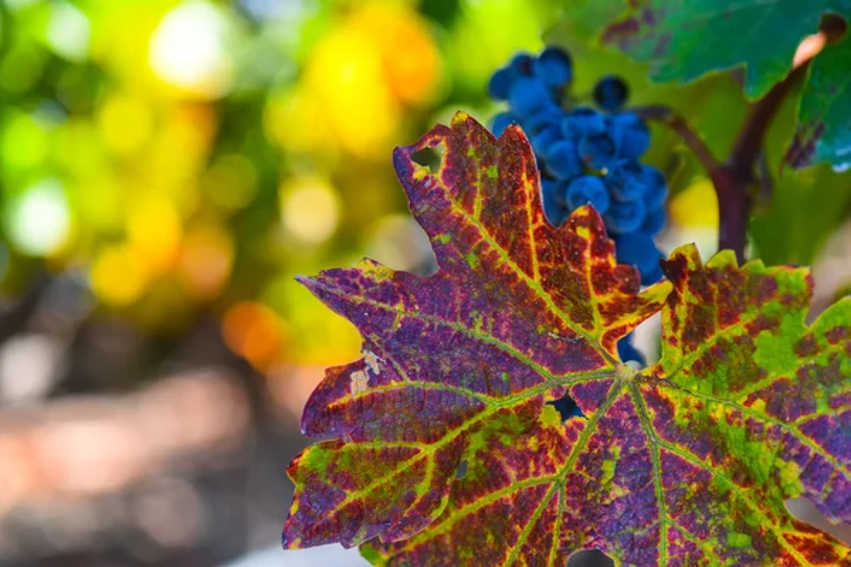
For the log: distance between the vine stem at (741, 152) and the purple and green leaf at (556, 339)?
Going straight from the vine stem at (741, 152) to the purple and green leaf at (556, 339) covers 8.9 centimetres.
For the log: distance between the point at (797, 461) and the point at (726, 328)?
Going straight from the point at (797, 461) to the point at (726, 328) covers 3.2 centimetres.
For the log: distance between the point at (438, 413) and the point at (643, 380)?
Going straight from the point at (438, 413) to the point at (643, 380) covers 4.8 centimetres.
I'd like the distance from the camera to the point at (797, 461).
The distance between the lens and the point at (797, 461) is 29.8 centimetres.
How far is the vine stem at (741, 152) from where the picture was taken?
Seen from the camera, the vine stem at (741, 152) lies at a depth of 36.8 centimetres.
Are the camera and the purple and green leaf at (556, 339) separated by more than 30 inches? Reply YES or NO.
NO
